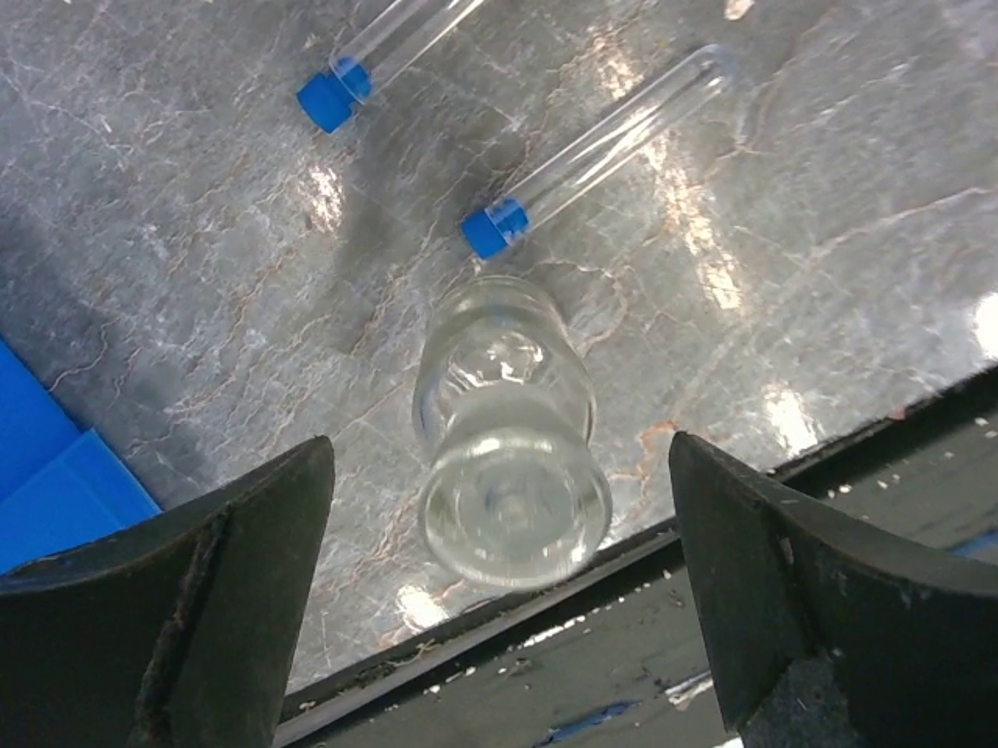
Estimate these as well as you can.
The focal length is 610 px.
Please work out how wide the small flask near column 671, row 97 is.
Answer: Approximately 1.4 cm
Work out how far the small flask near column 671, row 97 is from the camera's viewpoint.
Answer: Approximately 16.9 cm
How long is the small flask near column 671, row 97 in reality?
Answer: Approximately 8.7 cm
